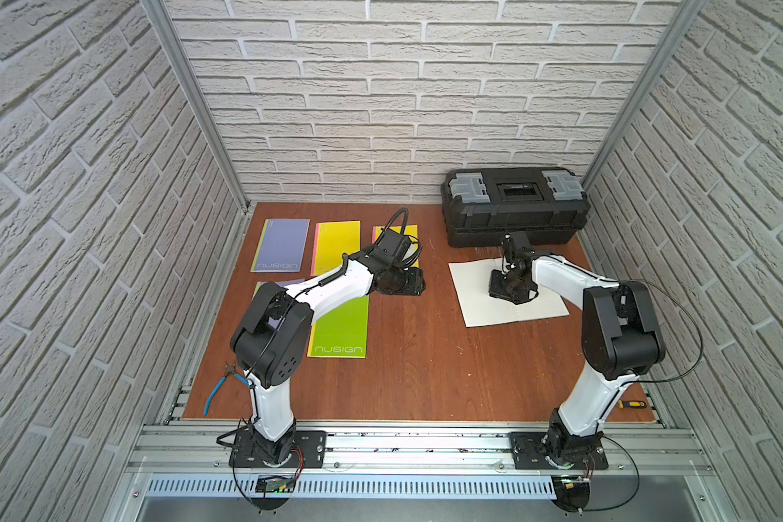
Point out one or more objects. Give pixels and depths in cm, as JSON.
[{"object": "black plastic toolbox", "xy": [482, 206], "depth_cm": 99.5}, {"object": "aluminium mounting rail", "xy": [659, 449], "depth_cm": 77.6}]
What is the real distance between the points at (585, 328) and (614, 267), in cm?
63.5
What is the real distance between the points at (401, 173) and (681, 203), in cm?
75.5
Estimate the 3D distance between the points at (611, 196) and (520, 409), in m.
0.699
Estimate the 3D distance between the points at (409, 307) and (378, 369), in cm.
19.0
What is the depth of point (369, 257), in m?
0.703
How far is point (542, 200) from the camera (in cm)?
100.4
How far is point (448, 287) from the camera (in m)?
1.022
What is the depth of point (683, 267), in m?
0.799
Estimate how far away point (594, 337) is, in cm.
52.4
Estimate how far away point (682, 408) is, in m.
0.811
